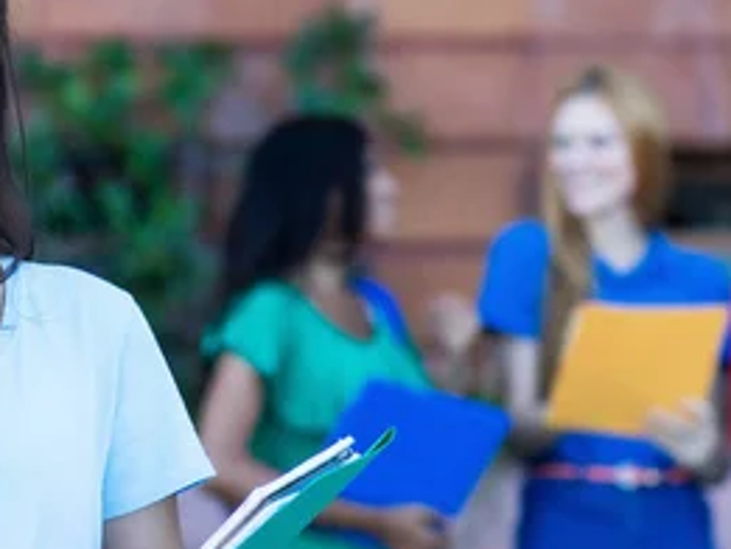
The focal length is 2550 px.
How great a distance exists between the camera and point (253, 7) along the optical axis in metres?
9.06

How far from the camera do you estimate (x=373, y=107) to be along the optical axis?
29.4 ft

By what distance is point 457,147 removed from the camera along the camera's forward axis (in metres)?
9.17

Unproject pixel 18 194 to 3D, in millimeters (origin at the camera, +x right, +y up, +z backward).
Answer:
(-338, 78, -2471)

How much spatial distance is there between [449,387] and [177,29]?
3868mm

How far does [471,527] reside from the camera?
8606 mm

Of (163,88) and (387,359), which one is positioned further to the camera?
(163,88)

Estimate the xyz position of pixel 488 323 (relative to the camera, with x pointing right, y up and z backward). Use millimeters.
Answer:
(241, -96, -5001)

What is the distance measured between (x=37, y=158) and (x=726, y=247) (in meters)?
2.60

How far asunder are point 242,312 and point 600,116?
80 centimetres

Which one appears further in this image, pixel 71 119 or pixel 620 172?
pixel 71 119

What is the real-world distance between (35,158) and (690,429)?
430 centimetres

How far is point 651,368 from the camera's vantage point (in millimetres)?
4648

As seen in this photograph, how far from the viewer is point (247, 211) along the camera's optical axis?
483 centimetres

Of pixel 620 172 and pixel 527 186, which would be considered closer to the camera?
pixel 620 172

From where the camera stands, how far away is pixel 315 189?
15.8ft

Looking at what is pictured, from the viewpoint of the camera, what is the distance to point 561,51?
9.17m

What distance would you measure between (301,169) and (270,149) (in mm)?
100

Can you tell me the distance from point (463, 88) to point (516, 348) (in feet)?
14.0

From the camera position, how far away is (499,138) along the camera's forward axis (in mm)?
9170

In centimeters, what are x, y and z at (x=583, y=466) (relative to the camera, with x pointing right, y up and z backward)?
(40, -35, -472)
